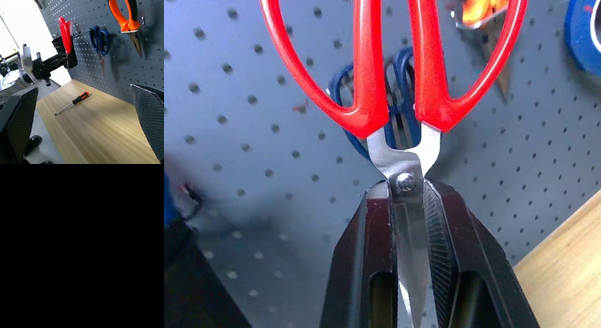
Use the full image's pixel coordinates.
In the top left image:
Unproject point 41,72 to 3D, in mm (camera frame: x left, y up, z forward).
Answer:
(113, 27, 368)

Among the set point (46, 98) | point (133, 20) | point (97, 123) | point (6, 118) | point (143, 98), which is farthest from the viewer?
point (46, 98)

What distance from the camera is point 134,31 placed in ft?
0.880

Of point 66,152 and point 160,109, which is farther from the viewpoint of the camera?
point 66,152

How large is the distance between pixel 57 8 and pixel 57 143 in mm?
519

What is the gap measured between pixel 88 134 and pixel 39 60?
27.5 centimetres

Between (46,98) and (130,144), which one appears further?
(46,98)

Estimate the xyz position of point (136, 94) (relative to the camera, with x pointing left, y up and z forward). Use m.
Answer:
(-0.039, -0.009, 0.098)

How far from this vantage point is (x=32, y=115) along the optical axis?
8.5cm

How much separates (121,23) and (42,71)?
0.751ft

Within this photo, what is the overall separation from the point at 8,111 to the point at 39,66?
1.027ft

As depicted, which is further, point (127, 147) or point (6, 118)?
point (127, 147)

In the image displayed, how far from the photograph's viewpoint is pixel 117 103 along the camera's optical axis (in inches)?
20.27

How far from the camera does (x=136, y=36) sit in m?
0.286

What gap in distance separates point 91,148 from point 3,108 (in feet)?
1.234

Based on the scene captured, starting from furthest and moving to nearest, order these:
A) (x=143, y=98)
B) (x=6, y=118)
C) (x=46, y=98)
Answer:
(x=46, y=98)
(x=143, y=98)
(x=6, y=118)

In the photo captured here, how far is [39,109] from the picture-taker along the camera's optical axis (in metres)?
0.693

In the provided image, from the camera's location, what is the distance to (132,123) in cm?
41.0

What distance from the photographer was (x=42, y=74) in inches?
14.73

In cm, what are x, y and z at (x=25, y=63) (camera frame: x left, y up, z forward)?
(14.1, 4.6, 32.7)

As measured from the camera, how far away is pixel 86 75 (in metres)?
0.678

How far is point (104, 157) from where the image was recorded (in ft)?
1.157

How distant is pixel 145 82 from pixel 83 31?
264 mm
